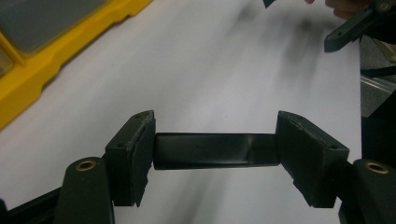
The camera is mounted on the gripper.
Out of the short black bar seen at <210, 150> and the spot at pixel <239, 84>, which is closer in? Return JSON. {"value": "short black bar seen at <210, 150>"}
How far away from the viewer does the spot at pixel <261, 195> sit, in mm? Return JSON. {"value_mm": 163}
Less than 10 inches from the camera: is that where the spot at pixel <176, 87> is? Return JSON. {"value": true}
